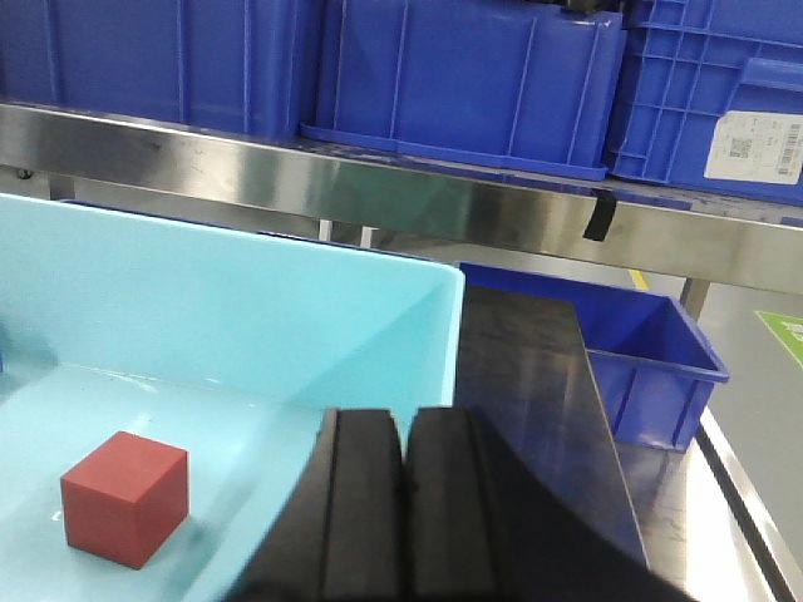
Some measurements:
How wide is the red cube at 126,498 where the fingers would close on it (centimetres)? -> around 5.5 centimetres
